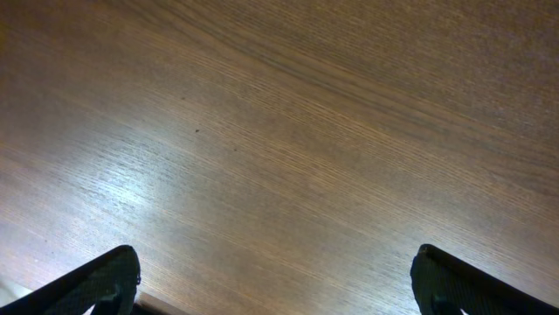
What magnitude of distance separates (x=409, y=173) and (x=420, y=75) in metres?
0.083

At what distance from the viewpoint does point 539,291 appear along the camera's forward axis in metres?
0.260

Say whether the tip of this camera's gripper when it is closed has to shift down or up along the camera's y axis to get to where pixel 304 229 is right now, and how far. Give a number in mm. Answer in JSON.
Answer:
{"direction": "down", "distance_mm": 37}

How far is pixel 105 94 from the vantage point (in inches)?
10.97

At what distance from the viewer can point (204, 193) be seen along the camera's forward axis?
29.1 cm

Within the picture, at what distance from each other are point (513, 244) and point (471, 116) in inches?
4.95

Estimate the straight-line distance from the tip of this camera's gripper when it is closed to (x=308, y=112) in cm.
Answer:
17.3

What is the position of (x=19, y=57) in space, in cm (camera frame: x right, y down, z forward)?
(-26.4, -10.2, 28.4)

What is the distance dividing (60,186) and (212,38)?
0.247 m

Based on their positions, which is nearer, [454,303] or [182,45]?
[454,303]

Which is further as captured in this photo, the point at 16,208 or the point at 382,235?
the point at 16,208

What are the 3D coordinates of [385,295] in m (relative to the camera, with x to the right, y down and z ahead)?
(0.108, 0.140, 0.289)

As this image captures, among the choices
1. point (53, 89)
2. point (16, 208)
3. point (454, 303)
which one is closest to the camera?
point (454, 303)

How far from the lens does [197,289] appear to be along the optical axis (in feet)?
1.079

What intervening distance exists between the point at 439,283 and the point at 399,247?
0.687ft

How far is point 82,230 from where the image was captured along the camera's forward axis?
1.092ft

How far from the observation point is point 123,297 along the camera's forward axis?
0.086m

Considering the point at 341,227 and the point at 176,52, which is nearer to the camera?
the point at 176,52

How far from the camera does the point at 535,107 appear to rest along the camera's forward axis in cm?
21.9

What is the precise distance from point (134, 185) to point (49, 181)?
110 mm

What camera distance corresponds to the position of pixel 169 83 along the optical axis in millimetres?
264

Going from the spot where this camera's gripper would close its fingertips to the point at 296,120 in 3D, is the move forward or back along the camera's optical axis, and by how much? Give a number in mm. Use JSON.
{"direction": "forward", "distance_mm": 159}

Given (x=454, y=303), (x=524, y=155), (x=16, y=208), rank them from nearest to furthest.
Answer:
(x=454, y=303) → (x=524, y=155) → (x=16, y=208)

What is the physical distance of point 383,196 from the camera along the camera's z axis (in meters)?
0.260

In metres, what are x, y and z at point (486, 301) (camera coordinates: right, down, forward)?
(0.046, 0.032, 0.063)

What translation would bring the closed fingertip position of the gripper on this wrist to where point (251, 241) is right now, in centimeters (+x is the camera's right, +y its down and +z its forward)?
(-2.9, 5.4, 20.3)

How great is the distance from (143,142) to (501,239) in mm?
351
